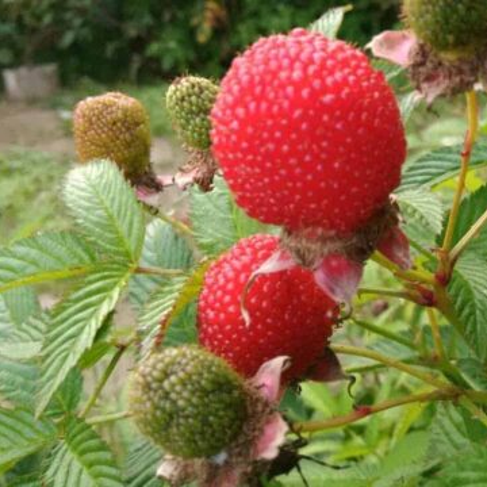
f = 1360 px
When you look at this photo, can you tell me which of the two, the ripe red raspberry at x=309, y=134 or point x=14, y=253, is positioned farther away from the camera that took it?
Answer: Point x=14, y=253
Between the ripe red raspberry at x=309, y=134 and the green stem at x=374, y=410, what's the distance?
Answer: Roughly 4.5 cm
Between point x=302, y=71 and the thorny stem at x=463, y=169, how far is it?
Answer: Roughly 3.1 cm
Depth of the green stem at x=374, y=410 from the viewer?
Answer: Roughly 19.7 cm
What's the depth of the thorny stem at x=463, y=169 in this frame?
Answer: Roughly 19.4 cm
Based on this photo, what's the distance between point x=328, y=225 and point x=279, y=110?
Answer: Roughly 1.7 cm
